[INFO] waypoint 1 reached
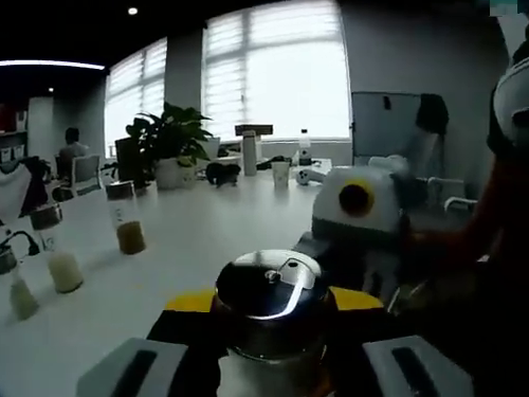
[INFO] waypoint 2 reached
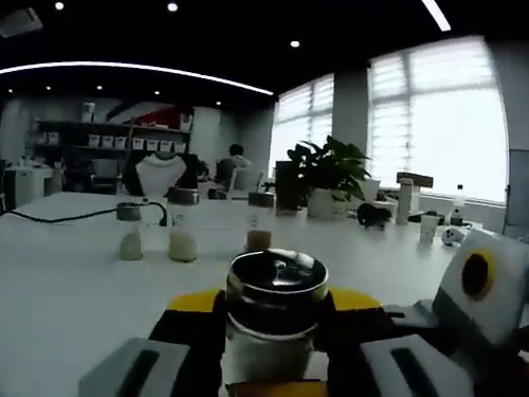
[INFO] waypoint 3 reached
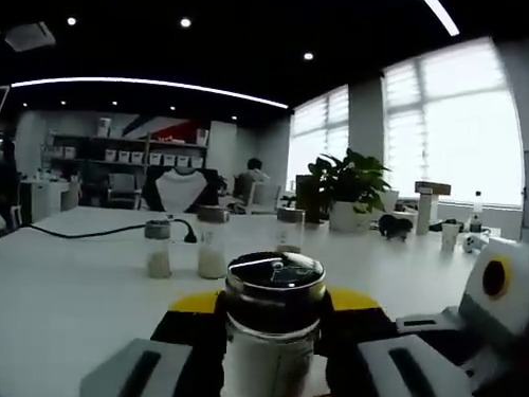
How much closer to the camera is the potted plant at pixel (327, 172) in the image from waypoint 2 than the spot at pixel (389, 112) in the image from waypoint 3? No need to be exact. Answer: 1.4 m
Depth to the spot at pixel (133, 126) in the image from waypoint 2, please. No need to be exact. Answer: 4.1 m
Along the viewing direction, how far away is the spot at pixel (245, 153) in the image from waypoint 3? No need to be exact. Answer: 5.5 m
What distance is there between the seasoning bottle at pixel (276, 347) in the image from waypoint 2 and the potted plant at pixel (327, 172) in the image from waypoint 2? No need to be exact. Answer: 0.9 m
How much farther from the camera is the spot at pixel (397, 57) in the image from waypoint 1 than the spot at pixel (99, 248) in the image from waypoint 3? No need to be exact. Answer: 1.2 m
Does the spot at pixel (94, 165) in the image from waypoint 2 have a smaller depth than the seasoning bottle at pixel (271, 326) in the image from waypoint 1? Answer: Nope
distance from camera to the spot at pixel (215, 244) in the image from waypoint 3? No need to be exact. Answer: 0.3 m
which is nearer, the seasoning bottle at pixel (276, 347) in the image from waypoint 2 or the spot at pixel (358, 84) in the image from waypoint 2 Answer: The seasoning bottle at pixel (276, 347) in the image from waypoint 2
